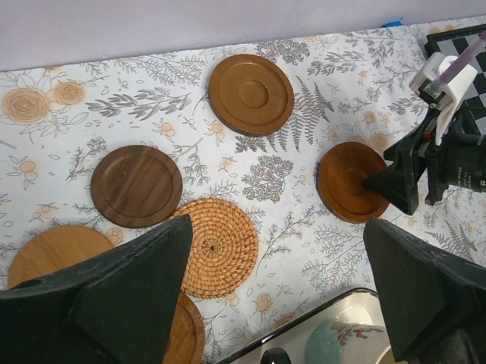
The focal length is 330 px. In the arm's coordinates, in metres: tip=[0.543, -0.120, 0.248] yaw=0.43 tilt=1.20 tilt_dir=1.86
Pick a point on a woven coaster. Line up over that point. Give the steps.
Woven coaster: pixel (222, 257)
Where the gripper would land: (212, 260)
Offset right in the picture: about 0.012 m
Offset up in the picture: about 0.004 m
Picture right, in the arm's axes = (cos(yaw), sin(yaw)) = (cos(0.43), sin(0.43)) = (0.909, 0.417)
Picture up, in the arm's axes = (-sin(yaw), cos(yaw)) = (-0.417, 0.909)
Move = offset right * picture right + offset up * picture up = 0.012 * (0.909, 0.417) + 0.004 * (-0.417, 0.909) = (0.009, 0.009) m
Target = tip + move = (0.543, -0.120) + (0.009, 0.009) = (0.552, -0.111) m
Length of the move = sqrt(0.009^2 + 0.009^2) = 0.013 m
Lined up already (within 0.02 m)? 0.013 < 0.02, so yes
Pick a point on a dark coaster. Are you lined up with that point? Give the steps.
Dark coaster: pixel (350, 162)
Where the gripper would land: (212, 260)
Offset right in the picture: about 0.173 m
Offset up in the picture: about 0.133 m
Picture right, in the arm's axes = (cos(yaw), sin(yaw)) = (cos(0.43), sin(0.43)) = (0.909, 0.417)
Picture up, in the arm's axes = (-sin(yaw), cos(yaw)) = (-0.417, 0.909)
Move = offset right * picture right + offset up * picture up = 0.173 * (0.909, 0.417) + 0.133 * (-0.417, 0.909) = (0.102, 0.193) m
Target = tip + move = (0.543, -0.120) + (0.102, 0.193) = (0.645, 0.073) m
Length of the move = sqrt(0.102^2 + 0.193^2) = 0.218 m
Lined up (within 0.02 m)? 0.218 >= 0.02, so no
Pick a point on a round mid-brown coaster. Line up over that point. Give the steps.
Round mid-brown coaster: pixel (250, 86)
Where the gripper would land: (212, 260)
Offset right in the picture: about 0.032 m
Offset up in the picture: about 0.216 m
Picture right, in the arm's axes = (cos(yaw), sin(yaw)) = (cos(0.43), sin(0.43)) = (0.909, 0.417)
Picture up, in the arm's axes = (-sin(yaw), cos(yaw)) = (-0.417, 0.909)
Move = offset right * picture right + offset up * picture up = 0.032 * (0.909, 0.417) + 0.216 * (-0.417, 0.909) = (-0.061, 0.210) m
Target = tip + move = (0.543, -0.120) + (-0.061, 0.210) = (0.482, 0.090) m
Length of the move = sqrt((-0.061)^2 + 0.210^2) = 0.219 m
Lined up already (within 0.02 m)? 0.219 >= 0.02, so no
